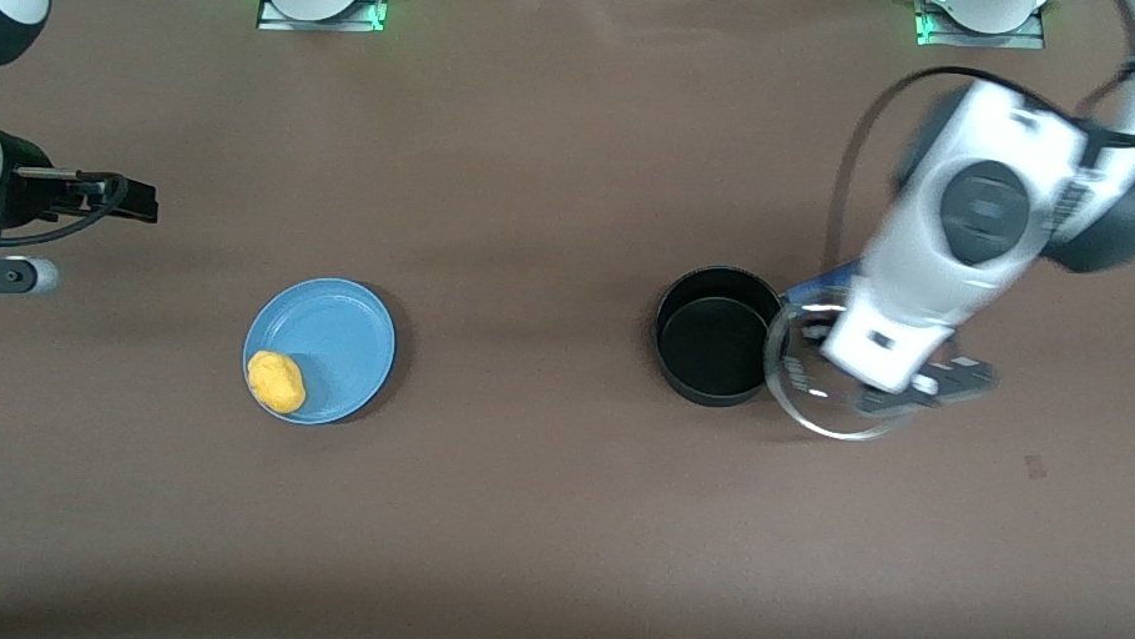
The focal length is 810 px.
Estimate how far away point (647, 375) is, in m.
1.080
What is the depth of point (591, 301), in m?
1.117
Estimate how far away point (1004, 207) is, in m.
0.512
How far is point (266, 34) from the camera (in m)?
1.252
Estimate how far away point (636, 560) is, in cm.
100.4
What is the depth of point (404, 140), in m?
1.192
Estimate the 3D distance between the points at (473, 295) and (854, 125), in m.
0.605
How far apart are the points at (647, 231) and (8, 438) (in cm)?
88.0
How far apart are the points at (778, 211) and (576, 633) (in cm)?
62.1
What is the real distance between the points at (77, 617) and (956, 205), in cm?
109.3
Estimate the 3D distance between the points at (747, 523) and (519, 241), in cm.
49.1
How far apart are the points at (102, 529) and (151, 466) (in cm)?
9.1
